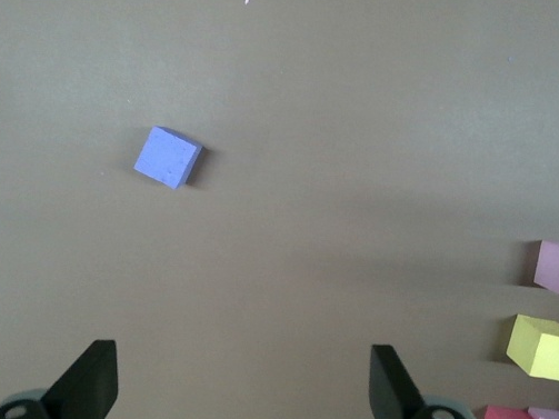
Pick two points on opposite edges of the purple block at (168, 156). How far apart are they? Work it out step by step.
Physical size ≈ 6.6 cm
Edges: (156, 180), (180, 133)
Size in the image = √((180 − 156)² + (180 − 133)²) = 53 px
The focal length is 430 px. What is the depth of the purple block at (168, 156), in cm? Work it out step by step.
Depth = focal length × physical size ÷ size in the image = 430 × 6.6 ÷ 53 = 53.5 cm
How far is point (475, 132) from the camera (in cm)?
59.3
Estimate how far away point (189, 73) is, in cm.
58.2
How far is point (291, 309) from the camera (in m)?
0.63
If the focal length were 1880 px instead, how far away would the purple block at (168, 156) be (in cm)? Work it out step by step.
Depth = focal length × physical size ÷ size in the image = 1880 × 6.6 ÷ 53 = 234.1 cm
